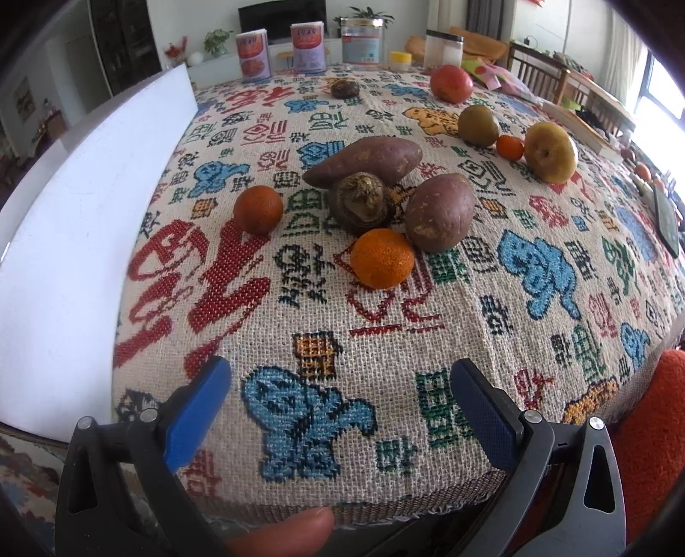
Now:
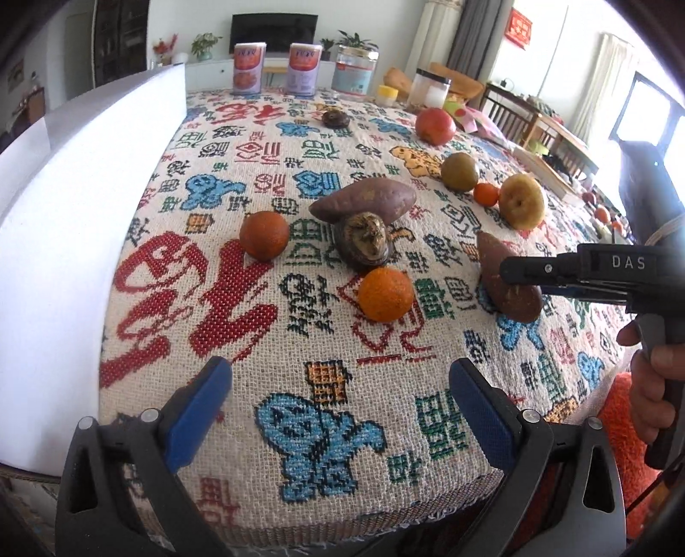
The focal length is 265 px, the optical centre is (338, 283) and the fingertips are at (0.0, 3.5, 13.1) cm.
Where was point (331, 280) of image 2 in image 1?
[328, 247]
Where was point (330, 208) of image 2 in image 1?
[322, 174]
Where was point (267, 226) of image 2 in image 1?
[256, 199]
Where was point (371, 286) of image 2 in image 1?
[360, 249]
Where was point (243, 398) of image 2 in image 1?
[232, 372]
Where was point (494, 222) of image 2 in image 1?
[521, 176]
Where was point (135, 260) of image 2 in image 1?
[146, 250]
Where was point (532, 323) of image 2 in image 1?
[567, 287]
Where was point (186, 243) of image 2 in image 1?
[191, 228]
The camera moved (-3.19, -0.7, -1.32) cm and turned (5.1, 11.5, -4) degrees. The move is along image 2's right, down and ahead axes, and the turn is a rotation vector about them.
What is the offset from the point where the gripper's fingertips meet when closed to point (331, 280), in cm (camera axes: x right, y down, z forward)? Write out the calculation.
In image 1: (328, 247)
Lens distortion: small
Corrected for the turn = (328, 247) rotated by (-5.1, -11.5, 4) degrees = (276, 268)
Parallax in x = 276 − 331 = -55 px
Pixels from centre = 276 − 338 = -62 px
Depth = (focal length × move right − pixels from centre × move ahead) / parallax = (265 × (-3.19) − (-62) × (-1.32)) / (-55) = (-845.35 − 81.84) / (-55) = -927.19 / (-55) = 16.9 cm
Right of the camera = (x − centre x) × depth / focal length = (331 − 338) × 16.9 / 265 = -0.4 cm
Down from the camera = (y − centre y) × depth / focal length = (280 − 283) × 16.9 / 265 = -0.2 cm
Offset = (right, down, depth) − fingertips = (-0.4, -0.2, 16.9) − (0.0, 3.5, 13.1) = (-0.4, -3.7, 3.8) cm
Between the fingers? no
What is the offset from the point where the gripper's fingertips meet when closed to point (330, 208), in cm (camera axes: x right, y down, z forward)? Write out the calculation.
In image 1: (322, 174)
Lens distortion: small
Corrected for the turn = (322, 174) rotated by (-5.1, -11.5, 4) degrees = (276, 195)
Parallax in x = 276 − 330 = -54 px
Pixels from centre = 276 − 338 = -62 px
Depth = (focal length × move right − pixels from centre × move ahead) / parallax = (265 × (-3.19) − (-62) × (-1.32)) / (-54) = (-845.35 − 81.84) / (-54) = -927.19 / (-54) = 17.2 cm
Right of the camera = (x − centre x) × depth / focal length = (330 − 338) × 17.2 / 265 = -0.5 cm
Down from the camera = (y − centre y) × depth / focal length = (208 − 283) × 17.2 / 265 = -4.9 cm
Offset = (right, down, depth) − fingertips = (-0.5, -4.9, 17.2) − (0.0, 3.5, 13.1) = (-0.5, -8.4, 4.1) cm
Between the fingers? no
